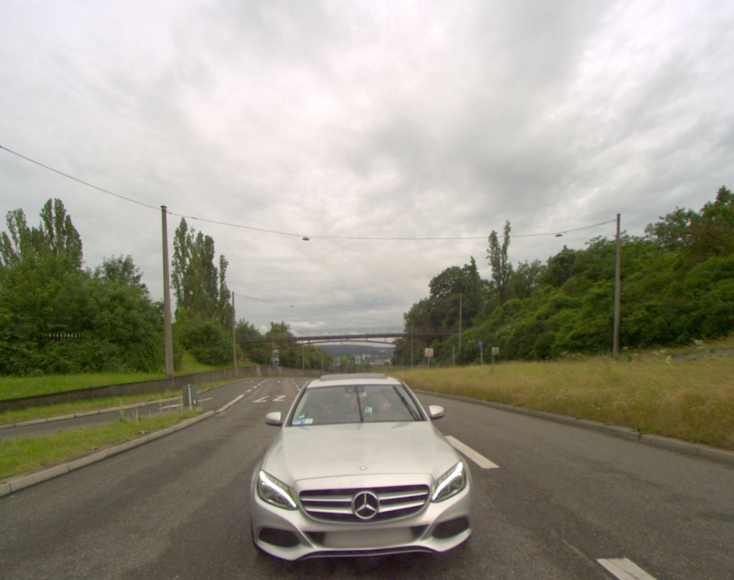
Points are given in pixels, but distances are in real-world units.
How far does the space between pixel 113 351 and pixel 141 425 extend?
18.9 m

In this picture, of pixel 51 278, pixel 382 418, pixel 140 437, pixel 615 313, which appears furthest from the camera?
pixel 615 313

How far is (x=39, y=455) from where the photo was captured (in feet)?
25.7

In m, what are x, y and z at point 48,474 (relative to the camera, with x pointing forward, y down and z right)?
(6.41, 2.91, -5.07)

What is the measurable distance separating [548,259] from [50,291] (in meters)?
73.8

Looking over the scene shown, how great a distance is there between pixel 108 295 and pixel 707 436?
108ft

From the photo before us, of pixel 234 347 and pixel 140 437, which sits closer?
pixel 140 437

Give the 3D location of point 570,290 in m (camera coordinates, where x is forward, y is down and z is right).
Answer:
(56.13, 0.30, 26.06)

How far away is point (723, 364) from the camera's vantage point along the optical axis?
9888mm

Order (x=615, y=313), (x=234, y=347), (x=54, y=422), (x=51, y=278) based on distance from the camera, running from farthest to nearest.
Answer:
(x=234, y=347), (x=615, y=313), (x=51, y=278), (x=54, y=422)

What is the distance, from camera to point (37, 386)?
21072 mm

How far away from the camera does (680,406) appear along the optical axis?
7.67 metres

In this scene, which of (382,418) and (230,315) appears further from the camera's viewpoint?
(230,315)

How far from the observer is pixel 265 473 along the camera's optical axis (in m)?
3.40

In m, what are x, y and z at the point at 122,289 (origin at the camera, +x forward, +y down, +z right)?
(30.10, 0.11, -16.82)

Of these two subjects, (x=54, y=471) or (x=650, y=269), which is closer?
(x=54, y=471)

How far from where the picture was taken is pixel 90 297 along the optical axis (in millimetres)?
28715

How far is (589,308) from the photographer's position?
4095cm

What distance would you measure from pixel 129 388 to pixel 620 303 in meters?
33.8

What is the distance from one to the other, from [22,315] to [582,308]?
1959 inches

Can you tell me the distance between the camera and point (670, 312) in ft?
95.4

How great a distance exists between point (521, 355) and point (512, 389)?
3763 centimetres

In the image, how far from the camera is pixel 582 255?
63592 millimetres
